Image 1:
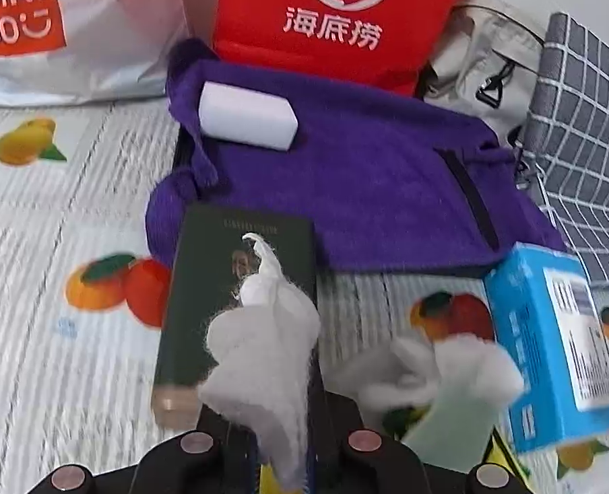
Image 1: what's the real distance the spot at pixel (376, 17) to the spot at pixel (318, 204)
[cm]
approximately 20.2 cm

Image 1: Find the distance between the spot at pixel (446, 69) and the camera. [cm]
approximately 43.3 cm

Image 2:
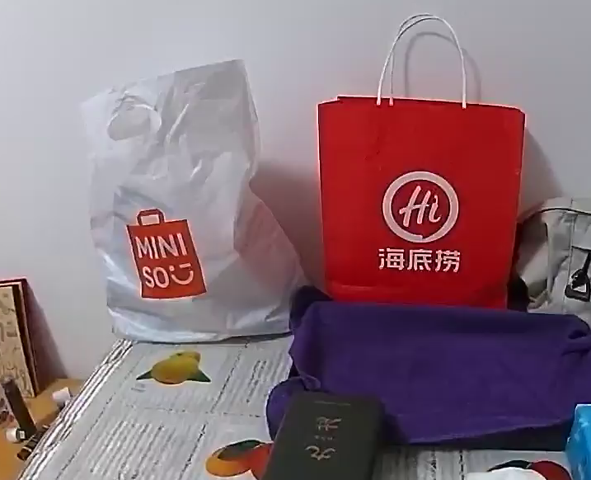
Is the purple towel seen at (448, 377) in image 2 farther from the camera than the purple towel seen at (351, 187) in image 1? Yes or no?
yes

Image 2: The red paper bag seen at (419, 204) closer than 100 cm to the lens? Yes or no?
yes

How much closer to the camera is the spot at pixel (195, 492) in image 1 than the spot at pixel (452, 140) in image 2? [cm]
47.1 cm

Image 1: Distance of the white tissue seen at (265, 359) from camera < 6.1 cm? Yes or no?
no

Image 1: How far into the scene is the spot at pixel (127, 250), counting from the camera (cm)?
approximately 27.2 cm

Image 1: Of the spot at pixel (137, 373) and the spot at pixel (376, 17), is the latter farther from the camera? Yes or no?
yes

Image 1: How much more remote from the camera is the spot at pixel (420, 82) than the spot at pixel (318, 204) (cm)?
approximately 13.7 cm

